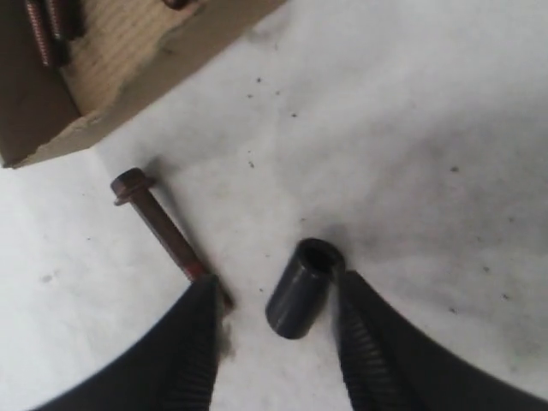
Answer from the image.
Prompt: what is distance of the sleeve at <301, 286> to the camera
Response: 13.7 centimeters or so.

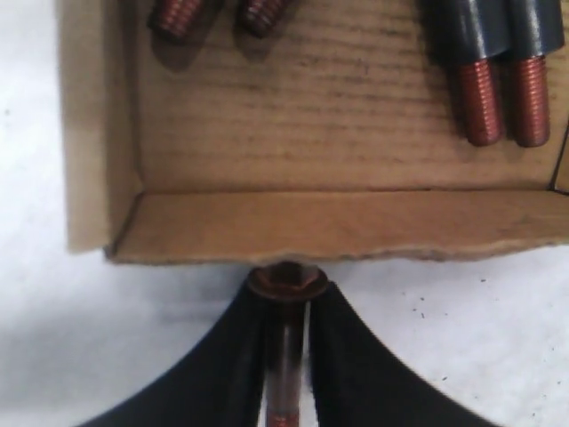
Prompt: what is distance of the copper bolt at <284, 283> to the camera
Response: 10.7 centimeters or so.

